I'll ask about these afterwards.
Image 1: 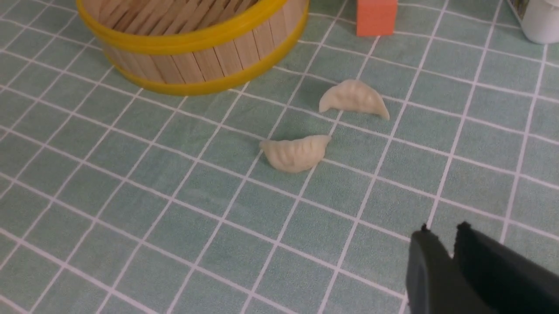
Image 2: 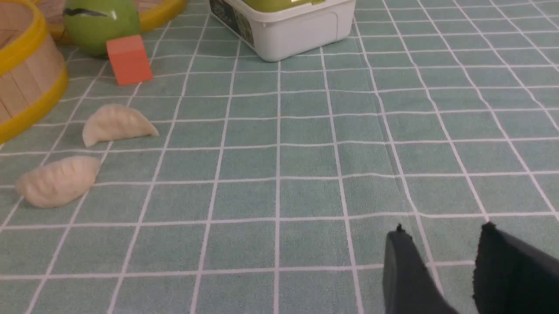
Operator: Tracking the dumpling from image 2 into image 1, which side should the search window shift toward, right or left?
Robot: Right
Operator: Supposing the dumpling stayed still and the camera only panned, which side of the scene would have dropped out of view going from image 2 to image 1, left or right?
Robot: Right
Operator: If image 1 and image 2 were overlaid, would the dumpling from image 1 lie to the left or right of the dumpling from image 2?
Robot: Right
